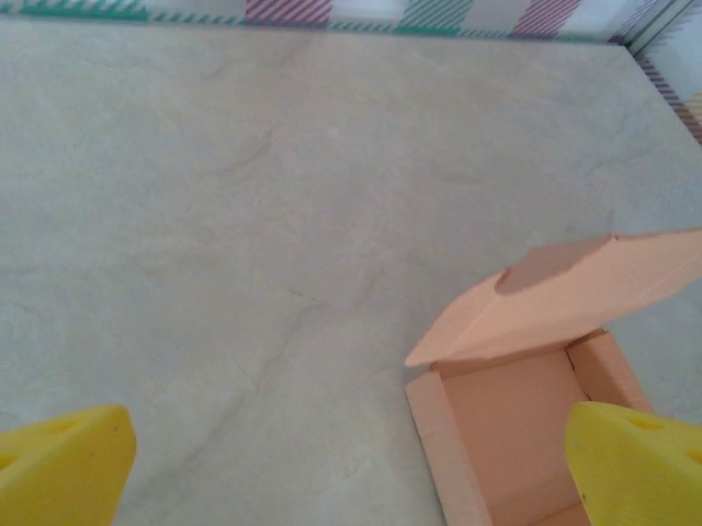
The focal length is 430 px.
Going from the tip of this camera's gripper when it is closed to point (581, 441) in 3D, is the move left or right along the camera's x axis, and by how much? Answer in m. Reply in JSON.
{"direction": "right", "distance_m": 0.048}

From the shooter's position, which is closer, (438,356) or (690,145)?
(438,356)

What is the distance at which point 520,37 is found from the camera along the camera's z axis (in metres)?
0.564

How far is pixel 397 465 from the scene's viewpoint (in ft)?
0.854

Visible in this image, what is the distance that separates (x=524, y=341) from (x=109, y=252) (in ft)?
0.865

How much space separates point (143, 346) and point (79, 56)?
23.1cm

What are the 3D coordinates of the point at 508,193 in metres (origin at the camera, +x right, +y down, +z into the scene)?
(0.152, -0.066, 0.400)

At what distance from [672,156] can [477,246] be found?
1.177 ft

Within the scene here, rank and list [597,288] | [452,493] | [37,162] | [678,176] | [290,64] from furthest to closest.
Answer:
1. [678,176]
2. [290,64]
3. [37,162]
4. [452,493]
5. [597,288]

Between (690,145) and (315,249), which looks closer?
(315,249)

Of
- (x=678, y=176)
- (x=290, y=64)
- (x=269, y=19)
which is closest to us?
(x=290, y=64)

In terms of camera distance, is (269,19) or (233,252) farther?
(269,19)

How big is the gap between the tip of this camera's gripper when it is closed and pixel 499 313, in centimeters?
12.7

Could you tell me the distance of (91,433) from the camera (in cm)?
7.9

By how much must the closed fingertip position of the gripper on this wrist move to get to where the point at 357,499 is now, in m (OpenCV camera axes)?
(0.006, 0.099, 0.152)

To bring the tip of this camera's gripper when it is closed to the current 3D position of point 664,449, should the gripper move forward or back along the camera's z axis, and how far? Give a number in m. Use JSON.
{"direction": "back", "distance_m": 0.025}

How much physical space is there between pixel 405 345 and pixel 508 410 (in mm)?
86

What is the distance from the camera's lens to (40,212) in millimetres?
260

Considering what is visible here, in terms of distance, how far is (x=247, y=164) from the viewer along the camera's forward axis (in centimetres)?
32.3

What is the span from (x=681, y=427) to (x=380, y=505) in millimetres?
208

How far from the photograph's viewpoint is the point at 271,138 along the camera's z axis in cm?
34.1

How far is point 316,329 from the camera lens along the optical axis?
282mm

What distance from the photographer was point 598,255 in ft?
0.509

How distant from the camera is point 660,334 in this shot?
1.248 ft

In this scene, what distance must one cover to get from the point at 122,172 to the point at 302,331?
0.530 ft

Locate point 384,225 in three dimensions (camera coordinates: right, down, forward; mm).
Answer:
(31, -31, 338)

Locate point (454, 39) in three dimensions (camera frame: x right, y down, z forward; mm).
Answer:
(125, -255, 486)
